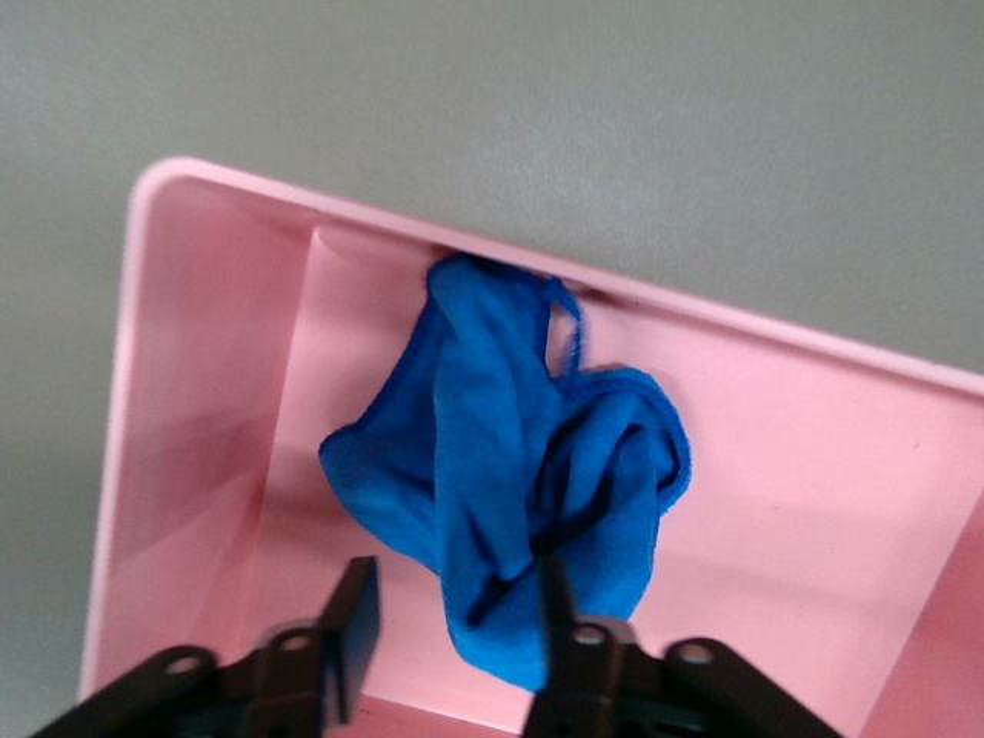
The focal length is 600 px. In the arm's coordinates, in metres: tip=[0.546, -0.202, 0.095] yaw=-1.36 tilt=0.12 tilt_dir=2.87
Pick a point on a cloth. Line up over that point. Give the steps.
Cloth: pixel (483, 465)
Where the gripper would land: (465, 539)
Error right in the picture ≈ 0.005 m
Error up in the picture ≈ 0.019 m
Picture right, in the arm's axes = (cos(yaw), sin(yaw)) = (cos(-1.36), sin(-1.36)) = (0.209, -0.978)
Picture up, in the arm's axes = (-sin(yaw), cos(yaw)) = (0.978, 0.209)
Move = error right × picture right + error up × picture up = 0.005 × (0.209, -0.978) + 0.019 × (0.978, 0.209) = (0.020, -0.001) m
New position = tip + move = (0.546, -0.202) + (0.020, -0.001) = (0.566, -0.203) m
Distance to move = √(0.020² + (-0.001)²) = 0.02002 m
Lined up before the move (within 0.02 m)? 0.02002 ≥ 0.02, so no
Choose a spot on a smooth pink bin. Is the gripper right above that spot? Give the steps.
Smooth pink bin: pixel (271, 300)
Where the gripper would land: (465, 539)
Error right in the picture ≈ -0.074 m
Error up in the picture ≈ 0.072 m
Picture right, in the arm's axes = (cos(yaw), sin(yaw)) = (cos(-1.36), sin(-1.36)) = (0.209, -0.978)
Picture up, in the arm's axes = (-sin(yaw), cos(yaw)) = (0.978, 0.209)
Move = error right × picture right + error up × picture up = -0.074 × (0.209, -0.978) + 0.072 × (0.978, 0.209) = (0.055, 0.087) m
New position = tip + move = (0.546, -0.202) + (0.055, 0.087) = (0.601, -0.115) m
Distance to move = √(0.055² + 0.087²) = 0.103 m
Lined up (within 0.02 m)? 0.103 ≥ 0.02, so no
